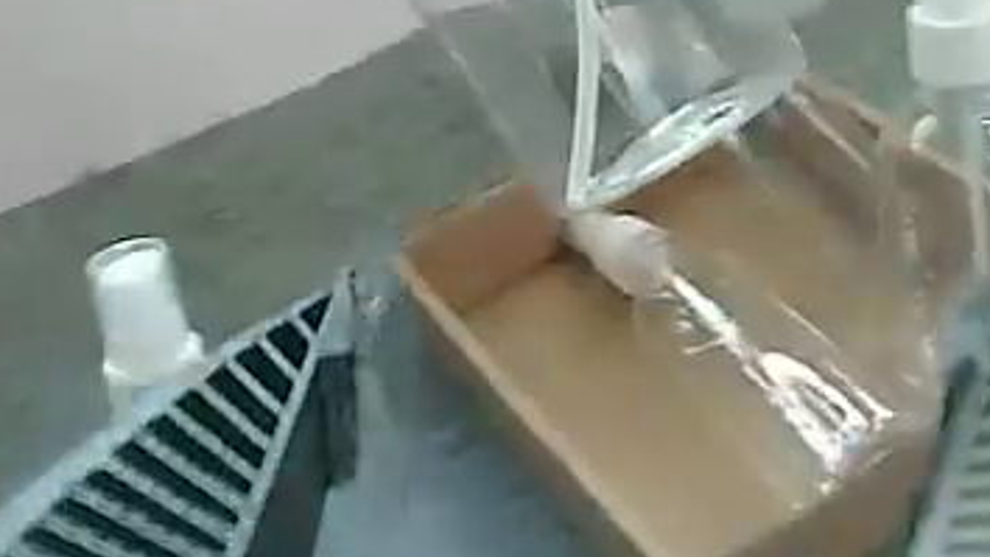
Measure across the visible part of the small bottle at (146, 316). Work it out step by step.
Actual span ~ 1.8 cm
Opposite edges: (101, 332), (183, 304)
Span in the image = sqrt((183 - 101)**2 + (332 - 304)**2) = 87 px
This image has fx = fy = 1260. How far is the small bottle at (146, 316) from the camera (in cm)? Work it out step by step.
Distance = focal length * actual span / span in the image = 1260 * 1.8 / 87 = 26.1 cm
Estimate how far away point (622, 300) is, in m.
0.410
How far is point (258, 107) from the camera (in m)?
0.554
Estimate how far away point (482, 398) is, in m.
0.385
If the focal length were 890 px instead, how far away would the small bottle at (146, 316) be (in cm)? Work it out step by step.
Distance = focal length * actual span / span in the image = 890 * 1.8 / 87 = 18.4 cm
